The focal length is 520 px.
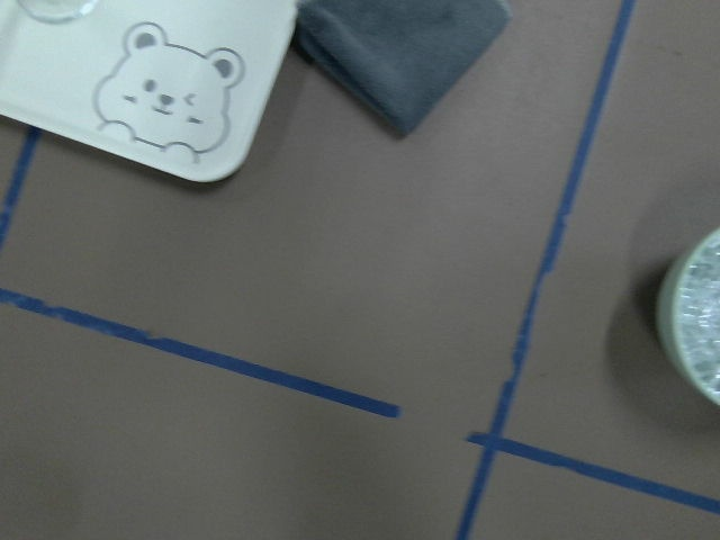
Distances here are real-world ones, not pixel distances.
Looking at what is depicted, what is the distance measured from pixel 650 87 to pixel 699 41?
0.181ft

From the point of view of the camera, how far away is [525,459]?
382mm

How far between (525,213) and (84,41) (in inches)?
13.97

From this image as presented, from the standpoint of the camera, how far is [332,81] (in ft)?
1.288

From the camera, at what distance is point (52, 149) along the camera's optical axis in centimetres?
38.4

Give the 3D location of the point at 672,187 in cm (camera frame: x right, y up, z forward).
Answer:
(23.7, 6.2, 39.6)

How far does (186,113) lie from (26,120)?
0.117 metres

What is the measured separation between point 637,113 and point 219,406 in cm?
38.4

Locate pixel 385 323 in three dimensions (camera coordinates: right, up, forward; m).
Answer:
(0.018, -0.041, 0.385)

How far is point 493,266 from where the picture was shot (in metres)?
0.389

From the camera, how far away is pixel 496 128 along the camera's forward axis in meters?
0.395

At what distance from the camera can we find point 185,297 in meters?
0.381

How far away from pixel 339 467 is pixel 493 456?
0.371ft

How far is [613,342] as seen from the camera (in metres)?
0.388

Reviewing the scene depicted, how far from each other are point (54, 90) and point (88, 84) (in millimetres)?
25

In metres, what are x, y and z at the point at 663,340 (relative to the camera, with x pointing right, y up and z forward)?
(0.226, -0.054, 0.389)

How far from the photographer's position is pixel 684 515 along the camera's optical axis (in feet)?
1.257

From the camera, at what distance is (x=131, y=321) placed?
1.243ft
